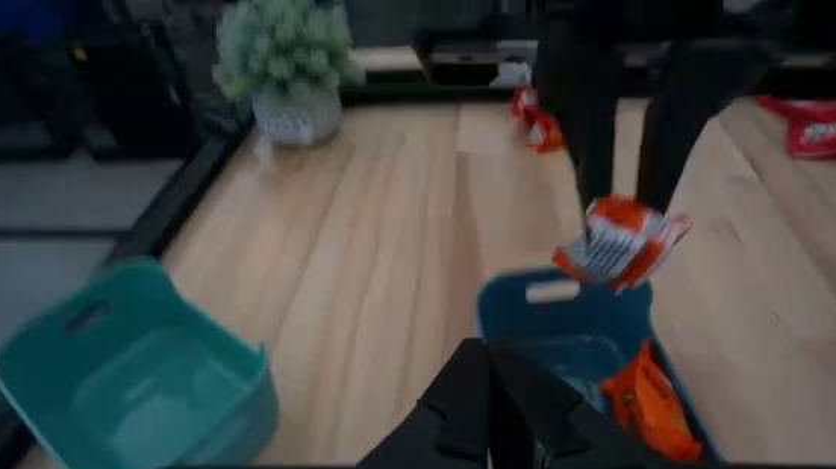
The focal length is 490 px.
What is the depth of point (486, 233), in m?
0.41
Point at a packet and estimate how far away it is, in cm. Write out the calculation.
Position in the image: (621, 244)
Opposite edges: (592, 282), (646, 207)
Span in pixels = √((646 − 592)² + (282 − 207)²) = 92 px
Actual span ≈ 3.3 cm
Distance = focal length × actual span / span in pixels = 490 × 3.3 / 92 = 17.6 cm
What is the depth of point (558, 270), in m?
0.29
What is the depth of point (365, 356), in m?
0.33
